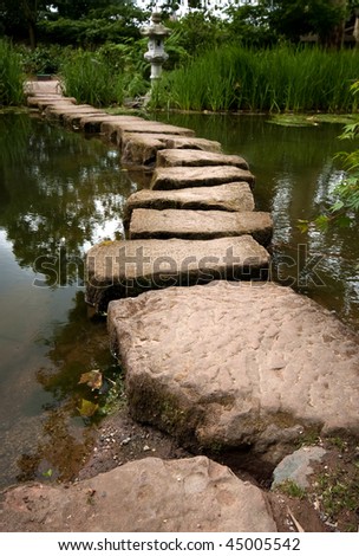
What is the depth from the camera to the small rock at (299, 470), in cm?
107.3
